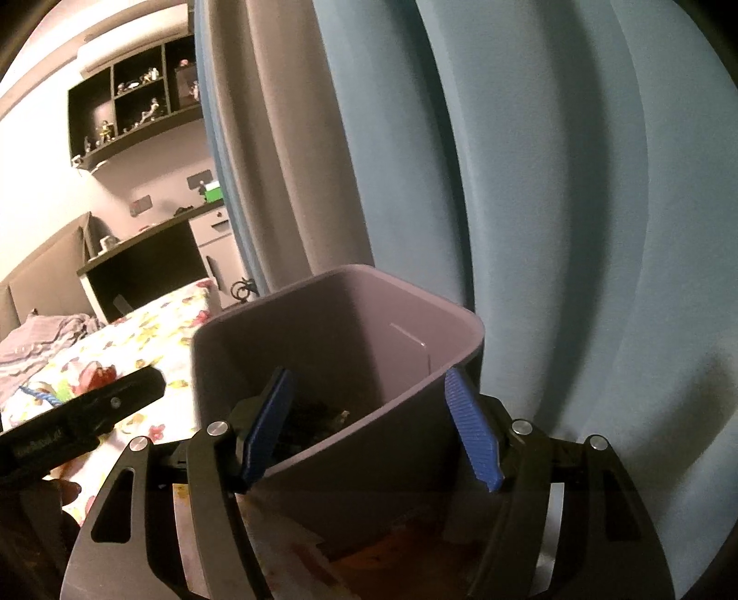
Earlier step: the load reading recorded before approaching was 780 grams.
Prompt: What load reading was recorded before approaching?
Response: The recorded load reading was 780 grams.

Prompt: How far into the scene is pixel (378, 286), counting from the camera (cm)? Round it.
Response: around 34 cm

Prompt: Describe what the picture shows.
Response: A black gripper with blue finger pads is in front of a grey plastic bin in a bedroom, with blue and beige curtains, a flower-patterned bed cover and a dark wall shelf around it.

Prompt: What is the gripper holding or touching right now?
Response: The gripper's fingers are open around part of a grey plastic bin, but it doesn't clearly have a grip on anything.

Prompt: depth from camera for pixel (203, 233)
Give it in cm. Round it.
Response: around 123 cm

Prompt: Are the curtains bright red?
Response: No, they aren't.

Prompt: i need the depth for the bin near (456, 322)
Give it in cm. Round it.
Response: around 24 cm

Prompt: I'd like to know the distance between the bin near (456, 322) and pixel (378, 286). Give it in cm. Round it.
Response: around 12 cm

